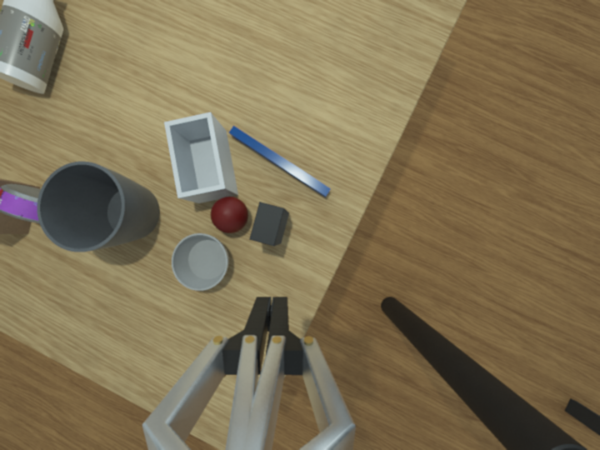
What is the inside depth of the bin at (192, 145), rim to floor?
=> 6.1 centimeters
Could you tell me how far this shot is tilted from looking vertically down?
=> 3 deg
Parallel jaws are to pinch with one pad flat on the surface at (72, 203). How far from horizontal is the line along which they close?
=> 7 deg
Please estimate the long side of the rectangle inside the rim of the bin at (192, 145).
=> 9.7 centimeters
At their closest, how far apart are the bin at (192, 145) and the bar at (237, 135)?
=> 0.8 centimeters
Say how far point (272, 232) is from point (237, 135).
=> 18.0 centimeters
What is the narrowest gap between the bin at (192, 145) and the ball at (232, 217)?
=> 0.5 centimeters
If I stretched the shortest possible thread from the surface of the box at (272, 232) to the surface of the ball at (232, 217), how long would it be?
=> 2.3 centimeters
